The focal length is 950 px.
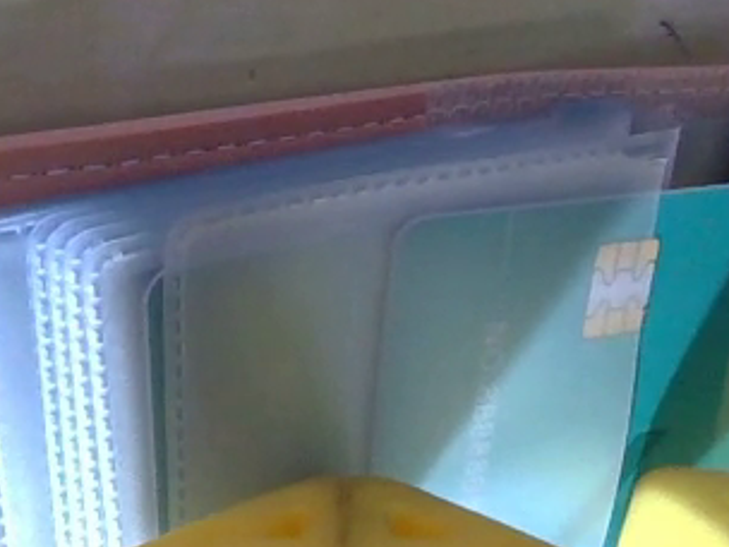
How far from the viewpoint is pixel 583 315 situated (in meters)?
0.099

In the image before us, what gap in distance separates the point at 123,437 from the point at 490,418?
0.125 feet

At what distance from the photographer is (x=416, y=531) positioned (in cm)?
8.1

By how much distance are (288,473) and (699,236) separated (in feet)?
0.164

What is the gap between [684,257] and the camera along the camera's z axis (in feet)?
0.336

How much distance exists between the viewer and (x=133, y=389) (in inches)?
3.11

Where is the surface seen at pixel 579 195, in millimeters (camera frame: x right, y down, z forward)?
(21, -8, 93)

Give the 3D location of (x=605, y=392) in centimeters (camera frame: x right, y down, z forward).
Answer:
(2.6, 1.3, 10.5)

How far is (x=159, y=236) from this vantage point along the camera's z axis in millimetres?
75

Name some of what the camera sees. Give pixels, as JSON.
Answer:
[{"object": "clear sleeves", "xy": [73, 368]}]

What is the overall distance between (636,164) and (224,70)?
0.138 ft

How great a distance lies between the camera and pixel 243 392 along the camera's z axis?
3.30 inches

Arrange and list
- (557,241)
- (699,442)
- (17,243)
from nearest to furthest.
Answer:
(17,243)
(557,241)
(699,442)

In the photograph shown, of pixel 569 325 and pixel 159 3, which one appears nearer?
pixel 159 3

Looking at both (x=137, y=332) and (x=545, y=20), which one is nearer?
(x=137, y=332)

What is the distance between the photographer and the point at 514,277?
0.093 metres

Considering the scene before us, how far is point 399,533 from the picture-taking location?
0.081 metres
